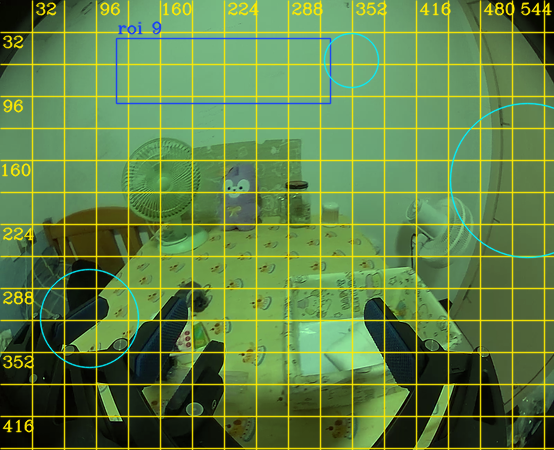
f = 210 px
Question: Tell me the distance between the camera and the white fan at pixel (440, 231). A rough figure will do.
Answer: about 0.61 m

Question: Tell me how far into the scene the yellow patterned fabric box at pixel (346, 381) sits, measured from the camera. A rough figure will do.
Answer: about 0.15 m

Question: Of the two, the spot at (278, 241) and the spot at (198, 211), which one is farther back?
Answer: the spot at (198, 211)

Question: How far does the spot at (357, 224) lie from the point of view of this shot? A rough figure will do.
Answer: about 0.81 m

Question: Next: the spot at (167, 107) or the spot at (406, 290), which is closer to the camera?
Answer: the spot at (406, 290)

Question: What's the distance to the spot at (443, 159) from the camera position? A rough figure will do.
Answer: about 0.68 m

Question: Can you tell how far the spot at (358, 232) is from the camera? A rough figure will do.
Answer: about 0.62 m

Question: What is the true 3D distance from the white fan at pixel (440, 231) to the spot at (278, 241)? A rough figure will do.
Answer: about 0.59 m

